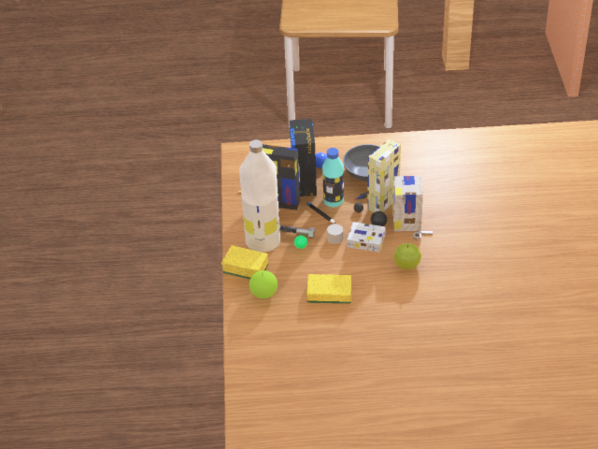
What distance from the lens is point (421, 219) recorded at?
10.098ft

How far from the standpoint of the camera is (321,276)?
2.899m

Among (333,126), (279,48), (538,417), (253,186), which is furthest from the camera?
(279,48)

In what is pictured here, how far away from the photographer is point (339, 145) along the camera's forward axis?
3.303 m

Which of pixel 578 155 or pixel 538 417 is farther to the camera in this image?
pixel 578 155

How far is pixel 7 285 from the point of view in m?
4.212

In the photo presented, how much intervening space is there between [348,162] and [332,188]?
0.543 ft

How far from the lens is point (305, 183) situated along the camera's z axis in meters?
3.124

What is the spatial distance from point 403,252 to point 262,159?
40.8cm

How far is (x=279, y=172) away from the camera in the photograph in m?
3.042

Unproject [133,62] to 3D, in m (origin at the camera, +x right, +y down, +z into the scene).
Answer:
(-0.705, -0.689, 5.157)

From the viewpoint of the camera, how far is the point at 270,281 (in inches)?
112.56

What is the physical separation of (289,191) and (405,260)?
370 millimetres

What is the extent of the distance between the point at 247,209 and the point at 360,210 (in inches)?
12.75

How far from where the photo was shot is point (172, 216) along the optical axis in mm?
4443

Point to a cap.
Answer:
(334,234)

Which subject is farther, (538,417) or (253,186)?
(253,186)

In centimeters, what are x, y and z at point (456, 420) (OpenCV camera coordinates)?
(33.9, 42.2, 261.4)
